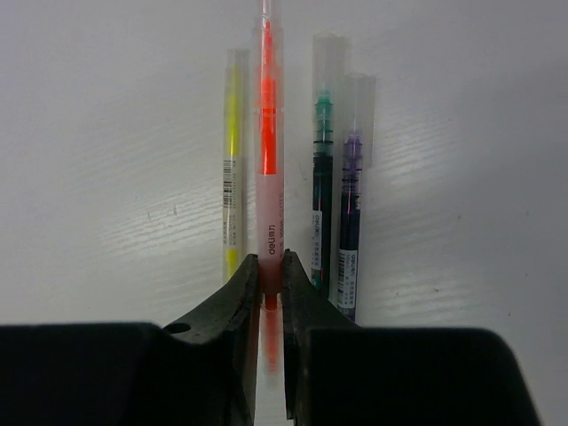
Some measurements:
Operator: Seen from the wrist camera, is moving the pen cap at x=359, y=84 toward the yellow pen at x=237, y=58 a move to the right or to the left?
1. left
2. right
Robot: 1
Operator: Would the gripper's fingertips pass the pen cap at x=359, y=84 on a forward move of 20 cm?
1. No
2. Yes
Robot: 2
